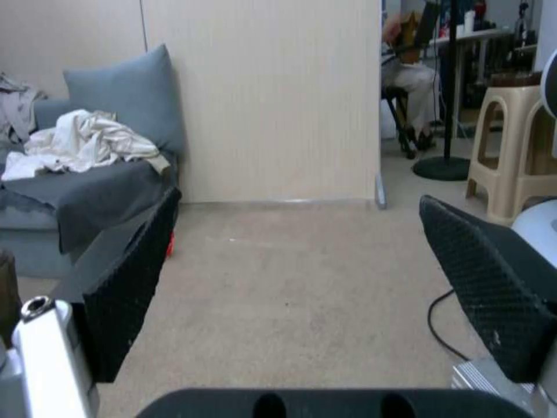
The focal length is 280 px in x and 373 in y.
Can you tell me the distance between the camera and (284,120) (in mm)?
1483

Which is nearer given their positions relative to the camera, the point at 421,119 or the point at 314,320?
the point at 314,320

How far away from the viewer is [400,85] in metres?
1.926

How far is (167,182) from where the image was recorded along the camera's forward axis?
1.522 metres

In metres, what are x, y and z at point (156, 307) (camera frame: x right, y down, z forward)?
(-0.386, 0.228, 0.890)

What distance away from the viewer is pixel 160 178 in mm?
1451

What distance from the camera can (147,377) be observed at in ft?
2.150

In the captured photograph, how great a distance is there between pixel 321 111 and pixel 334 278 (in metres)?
0.745

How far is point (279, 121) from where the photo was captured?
4.886ft

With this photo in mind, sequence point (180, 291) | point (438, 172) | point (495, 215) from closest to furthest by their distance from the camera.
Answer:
point (180, 291)
point (495, 215)
point (438, 172)

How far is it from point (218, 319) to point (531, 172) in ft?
4.072

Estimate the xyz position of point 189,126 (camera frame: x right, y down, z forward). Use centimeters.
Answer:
(-51.2, -36.1, 161.5)

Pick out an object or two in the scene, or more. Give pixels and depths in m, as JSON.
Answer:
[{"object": "beige stool", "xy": [510, 156], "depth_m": 1.073}]

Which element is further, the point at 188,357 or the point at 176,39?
the point at 176,39

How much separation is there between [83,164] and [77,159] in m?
0.035

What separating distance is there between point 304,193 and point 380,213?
0.410 meters

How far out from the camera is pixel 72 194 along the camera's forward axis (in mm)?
1026

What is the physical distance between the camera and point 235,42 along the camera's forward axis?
57.04 inches
